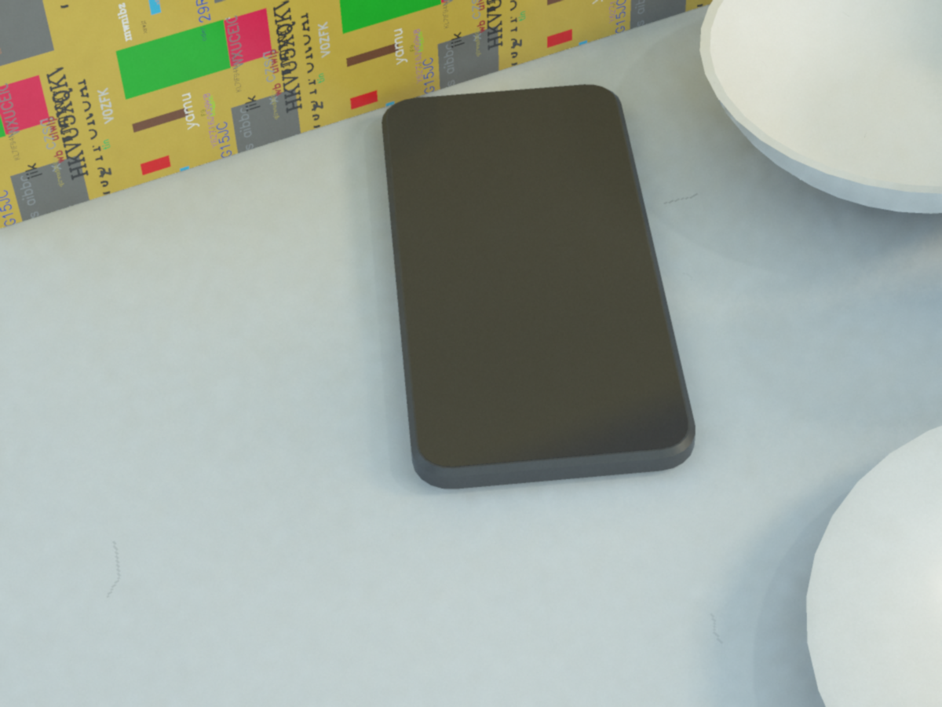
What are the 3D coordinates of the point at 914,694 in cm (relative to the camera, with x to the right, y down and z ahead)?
(10.1, 7.8, 43.2)

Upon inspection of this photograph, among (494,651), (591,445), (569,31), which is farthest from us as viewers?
(569,31)

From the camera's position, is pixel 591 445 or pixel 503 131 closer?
pixel 591 445

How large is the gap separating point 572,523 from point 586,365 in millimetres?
48

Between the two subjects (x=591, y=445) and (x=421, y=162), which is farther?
(x=421, y=162)

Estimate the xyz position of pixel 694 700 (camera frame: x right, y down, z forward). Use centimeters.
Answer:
(5.2, 8.1, 44.4)

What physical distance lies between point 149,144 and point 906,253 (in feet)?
0.740

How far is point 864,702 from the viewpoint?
426mm

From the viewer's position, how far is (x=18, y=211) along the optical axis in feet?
1.843

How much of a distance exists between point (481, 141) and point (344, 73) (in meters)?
0.048

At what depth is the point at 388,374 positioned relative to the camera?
51.9 cm

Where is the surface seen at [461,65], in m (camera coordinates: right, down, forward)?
(-0.003, -0.091, 0.600)

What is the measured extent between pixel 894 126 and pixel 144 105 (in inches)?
8.93

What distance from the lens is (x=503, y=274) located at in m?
0.532

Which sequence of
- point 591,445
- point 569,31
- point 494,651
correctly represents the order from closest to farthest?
point 494,651 < point 591,445 < point 569,31

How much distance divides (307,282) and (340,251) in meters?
0.015

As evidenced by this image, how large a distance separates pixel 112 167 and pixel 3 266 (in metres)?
0.044

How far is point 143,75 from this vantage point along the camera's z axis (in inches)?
21.60

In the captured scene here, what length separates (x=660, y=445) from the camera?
487 millimetres

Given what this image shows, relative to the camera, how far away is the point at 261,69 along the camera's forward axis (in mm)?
566

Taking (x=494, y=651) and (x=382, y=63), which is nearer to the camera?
(x=494, y=651)

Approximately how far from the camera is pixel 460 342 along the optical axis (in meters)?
0.515

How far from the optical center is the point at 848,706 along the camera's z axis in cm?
42.5
